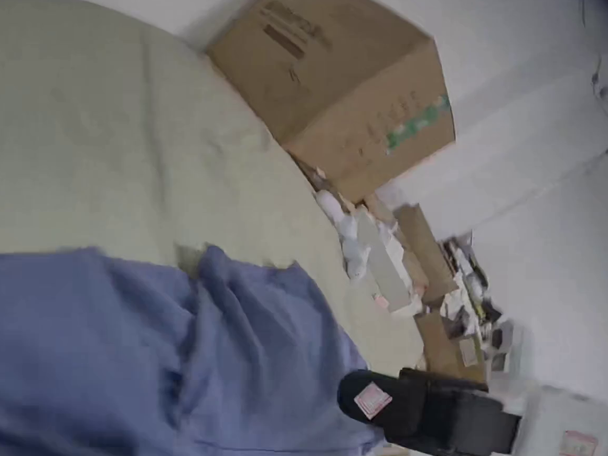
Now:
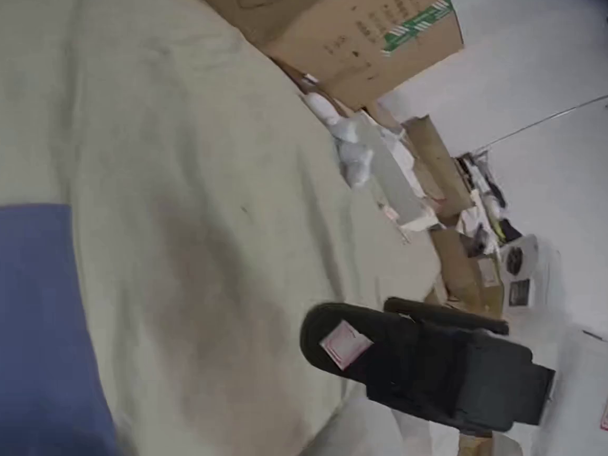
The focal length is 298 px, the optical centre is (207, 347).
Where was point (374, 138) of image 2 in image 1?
[372, 234]
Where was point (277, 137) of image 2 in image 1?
[298, 236]
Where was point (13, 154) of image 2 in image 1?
[120, 225]
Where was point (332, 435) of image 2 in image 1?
out of view
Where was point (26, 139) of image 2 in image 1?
[129, 214]
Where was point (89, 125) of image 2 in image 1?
[173, 213]
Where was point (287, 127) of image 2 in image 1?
[305, 226]
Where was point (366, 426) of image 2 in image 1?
out of view
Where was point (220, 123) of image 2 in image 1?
[260, 222]
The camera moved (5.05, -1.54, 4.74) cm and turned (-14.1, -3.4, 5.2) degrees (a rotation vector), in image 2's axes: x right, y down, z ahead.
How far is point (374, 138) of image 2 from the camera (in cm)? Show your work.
In image 1: (372, 234)
Lens distortion: too large to triangulate
Depth by eye: about 45.6 cm
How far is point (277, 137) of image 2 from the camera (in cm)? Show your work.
In image 1: (298, 236)
Lens distortion: too large to triangulate
Depth by eye: about 28.8 cm
